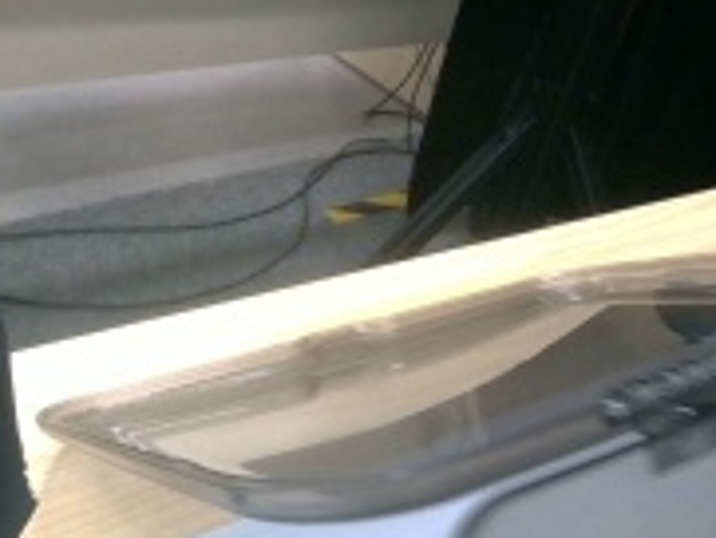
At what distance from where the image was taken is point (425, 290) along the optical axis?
35.8 cm

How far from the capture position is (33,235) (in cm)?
140.9

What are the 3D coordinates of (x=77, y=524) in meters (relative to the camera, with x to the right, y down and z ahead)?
(-0.068, 0.062, 0.201)

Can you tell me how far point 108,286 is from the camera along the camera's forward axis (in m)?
1.350

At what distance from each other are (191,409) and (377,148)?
5.594 ft

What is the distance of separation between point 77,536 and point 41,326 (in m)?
1.122

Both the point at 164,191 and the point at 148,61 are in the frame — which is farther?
the point at 164,191

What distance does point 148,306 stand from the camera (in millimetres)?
1338

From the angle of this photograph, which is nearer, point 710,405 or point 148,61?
point 710,405

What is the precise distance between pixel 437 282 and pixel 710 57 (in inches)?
47.05

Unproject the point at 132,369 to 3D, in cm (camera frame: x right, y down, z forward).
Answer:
(-7.6, 3.4, 28.2)

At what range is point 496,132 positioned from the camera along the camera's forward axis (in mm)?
1445

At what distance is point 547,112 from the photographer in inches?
55.69

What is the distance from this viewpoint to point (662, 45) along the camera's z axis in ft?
4.584

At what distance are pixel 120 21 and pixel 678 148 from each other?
92.7cm

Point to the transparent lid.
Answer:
(559, 361)

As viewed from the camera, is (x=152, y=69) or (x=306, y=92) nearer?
(x=152, y=69)

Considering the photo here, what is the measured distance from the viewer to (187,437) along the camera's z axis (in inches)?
9.55
